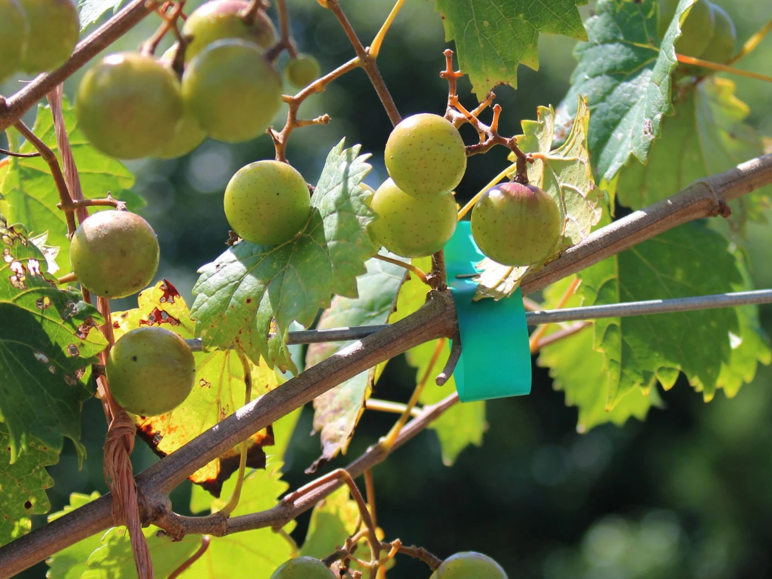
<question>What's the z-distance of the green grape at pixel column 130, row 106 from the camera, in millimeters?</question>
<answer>328 millimeters</answer>
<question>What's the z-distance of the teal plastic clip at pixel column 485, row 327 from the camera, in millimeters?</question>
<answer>416 millimeters</answer>
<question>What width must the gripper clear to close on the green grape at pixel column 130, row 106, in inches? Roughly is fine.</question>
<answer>1 inch</answer>
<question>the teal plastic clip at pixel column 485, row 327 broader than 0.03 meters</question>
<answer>No</answer>
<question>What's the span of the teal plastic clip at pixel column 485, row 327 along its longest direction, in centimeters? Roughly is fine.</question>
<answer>5 centimeters</answer>
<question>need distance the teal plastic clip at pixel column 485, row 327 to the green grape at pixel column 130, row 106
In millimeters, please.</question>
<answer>126 millimeters</answer>
